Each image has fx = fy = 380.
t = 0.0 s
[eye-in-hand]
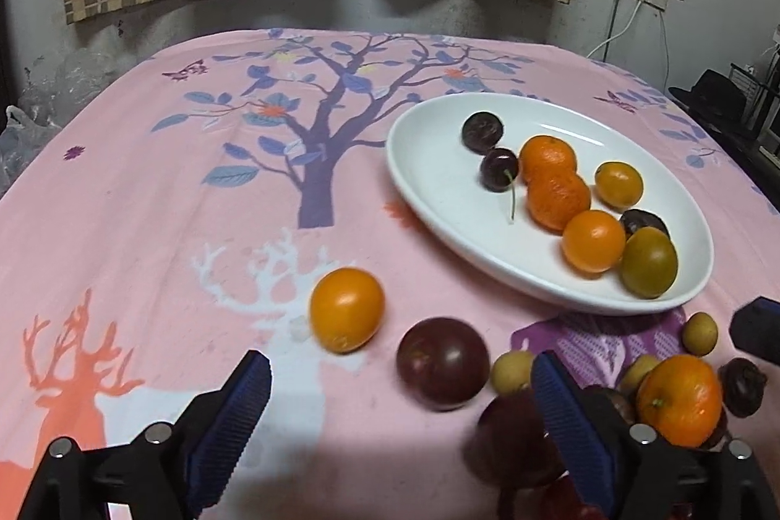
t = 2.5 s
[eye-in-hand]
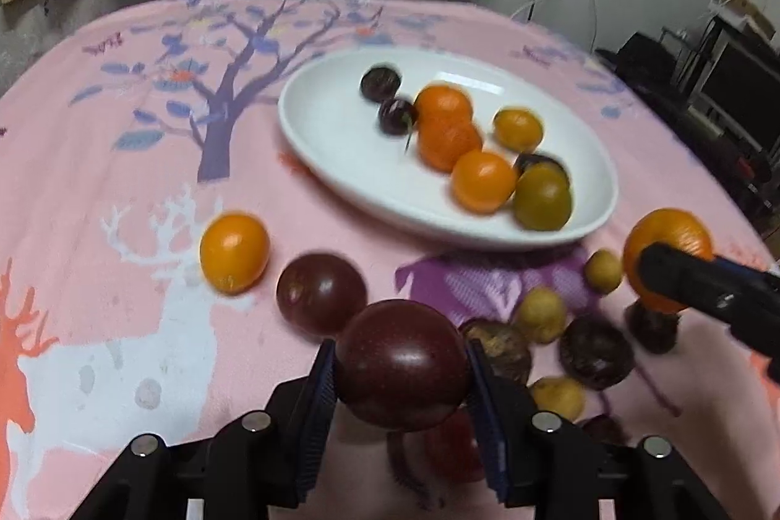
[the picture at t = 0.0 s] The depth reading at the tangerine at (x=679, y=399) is 11.1 cm.
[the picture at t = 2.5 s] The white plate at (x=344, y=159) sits 24.4 cm from the camera.
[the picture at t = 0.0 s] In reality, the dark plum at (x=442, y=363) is 3.8 cm wide.
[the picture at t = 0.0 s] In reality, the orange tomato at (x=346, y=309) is 3.5 cm wide.
